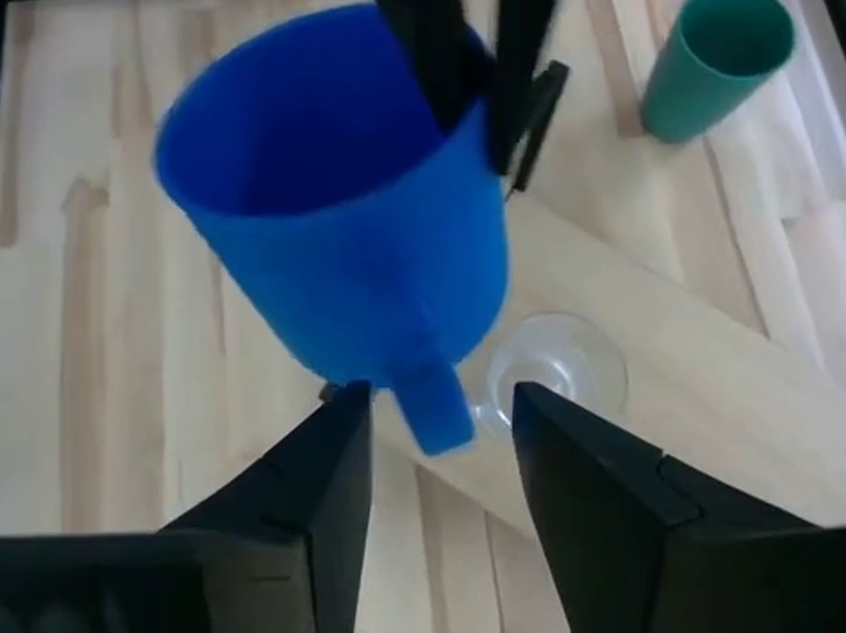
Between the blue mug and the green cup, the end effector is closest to the blue mug.
